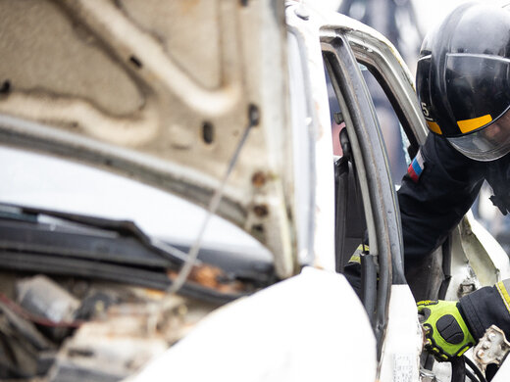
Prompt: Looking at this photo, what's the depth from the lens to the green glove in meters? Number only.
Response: 2.30

